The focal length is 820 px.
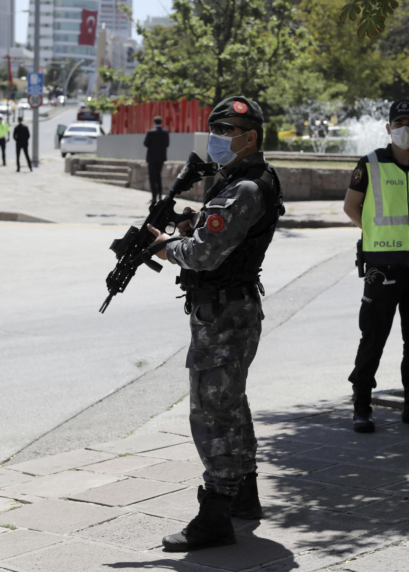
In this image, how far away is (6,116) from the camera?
72.9 meters

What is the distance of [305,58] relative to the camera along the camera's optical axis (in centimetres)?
1852

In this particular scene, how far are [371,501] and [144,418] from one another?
230 cm

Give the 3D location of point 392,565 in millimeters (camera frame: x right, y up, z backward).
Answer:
(700, -1042, -3041)

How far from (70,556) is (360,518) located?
126 centimetres

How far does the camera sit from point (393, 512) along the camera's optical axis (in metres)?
3.63

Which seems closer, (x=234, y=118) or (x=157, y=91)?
(x=234, y=118)

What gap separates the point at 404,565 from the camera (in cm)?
304

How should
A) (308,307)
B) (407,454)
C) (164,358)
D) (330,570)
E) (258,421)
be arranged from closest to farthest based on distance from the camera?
(330,570) → (407,454) → (258,421) → (164,358) → (308,307)

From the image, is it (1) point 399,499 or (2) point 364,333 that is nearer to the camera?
(1) point 399,499

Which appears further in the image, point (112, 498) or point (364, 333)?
point (364, 333)

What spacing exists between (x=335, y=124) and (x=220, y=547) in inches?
1894

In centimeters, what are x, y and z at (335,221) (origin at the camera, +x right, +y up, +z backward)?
(255, 125, -1595)

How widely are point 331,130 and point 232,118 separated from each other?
31912 millimetres

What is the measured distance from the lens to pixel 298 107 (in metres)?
40.8

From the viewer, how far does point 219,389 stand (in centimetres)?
340

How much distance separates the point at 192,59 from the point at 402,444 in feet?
52.9

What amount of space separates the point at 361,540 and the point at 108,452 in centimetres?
198

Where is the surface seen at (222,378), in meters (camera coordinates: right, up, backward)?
(0.08, -0.39, -3.40)

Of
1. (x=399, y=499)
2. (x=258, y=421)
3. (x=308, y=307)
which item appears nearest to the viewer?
(x=399, y=499)

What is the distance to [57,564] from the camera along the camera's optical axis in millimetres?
3148

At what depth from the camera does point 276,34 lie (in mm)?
18266

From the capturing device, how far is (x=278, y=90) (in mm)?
32750
